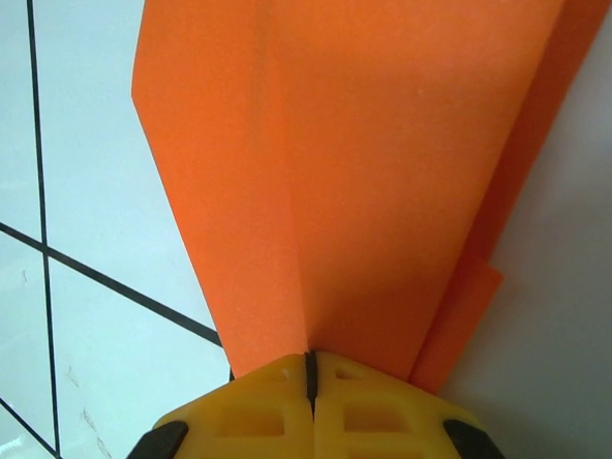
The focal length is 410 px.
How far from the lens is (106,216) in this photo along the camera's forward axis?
130 millimetres

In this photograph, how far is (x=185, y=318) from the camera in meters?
0.117

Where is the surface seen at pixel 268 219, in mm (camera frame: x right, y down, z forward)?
(-9, -2, 94)

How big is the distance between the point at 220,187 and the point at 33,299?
12.4cm

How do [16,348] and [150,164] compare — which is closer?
[150,164]

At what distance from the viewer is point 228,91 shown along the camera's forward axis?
0.303ft

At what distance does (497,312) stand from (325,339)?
0.116ft

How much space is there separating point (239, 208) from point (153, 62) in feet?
0.147

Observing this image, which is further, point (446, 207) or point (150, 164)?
point (150, 164)

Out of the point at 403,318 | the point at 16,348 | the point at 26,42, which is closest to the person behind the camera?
the point at 403,318

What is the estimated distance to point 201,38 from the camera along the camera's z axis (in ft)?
0.307

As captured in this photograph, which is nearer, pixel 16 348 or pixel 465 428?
pixel 465 428

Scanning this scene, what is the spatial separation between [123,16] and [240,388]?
101mm

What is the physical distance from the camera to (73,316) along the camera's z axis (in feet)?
0.503

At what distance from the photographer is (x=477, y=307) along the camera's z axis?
2.83 inches

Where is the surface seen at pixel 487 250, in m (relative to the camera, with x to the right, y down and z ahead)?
(0.031, 0.004, 0.070)

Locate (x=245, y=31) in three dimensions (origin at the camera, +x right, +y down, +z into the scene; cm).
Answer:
(-1.3, -4.2, 8.7)

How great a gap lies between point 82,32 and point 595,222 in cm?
13.9

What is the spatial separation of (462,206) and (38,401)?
0.206m

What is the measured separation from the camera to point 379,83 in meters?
0.071

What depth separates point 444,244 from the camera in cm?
7.2

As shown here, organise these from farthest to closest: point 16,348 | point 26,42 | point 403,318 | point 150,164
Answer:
1. point 16,348
2. point 26,42
3. point 150,164
4. point 403,318

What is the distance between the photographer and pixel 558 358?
0.220 ft
